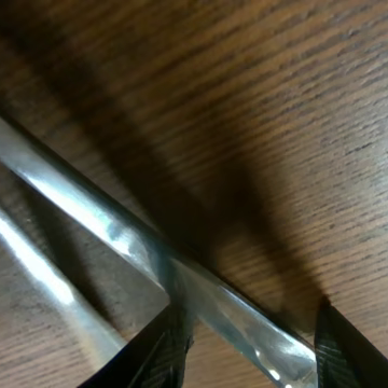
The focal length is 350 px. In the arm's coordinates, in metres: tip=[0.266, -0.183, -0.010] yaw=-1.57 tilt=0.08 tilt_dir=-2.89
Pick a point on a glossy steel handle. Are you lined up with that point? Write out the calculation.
Glossy steel handle: pixel (101, 216)
Going straight down, the gripper lands at: (247, 319)
Offset right in the picture ≈ -0.033 m
Offset up in the picture ≈ 0.033 m
Picture right, in the arm's axes = (cos(yaw), sin(yaw)) = (cos(-1.57), sin(-1.57)) = (0.001, -1.000)
Picture up, in the arm's axes = (-sin(yaw), cos(yaw)) = (1.000, 0.001)
Move = offset right * picture right + offset up * picture up = -0.033 * (0.001, -1.000) + 0.033 * (1.000, 0.001) = (0.033, 0.033) m
Goal = tip + move = (0.266, -0.183) + (0.033, 0.033) = (0.299, -0.150) m
Length of the move = sqrt(0.033^2 + 0.033^2) = 0.047 m
Lined up (within 0.02 m)? 0.047 >= 0.02, so no
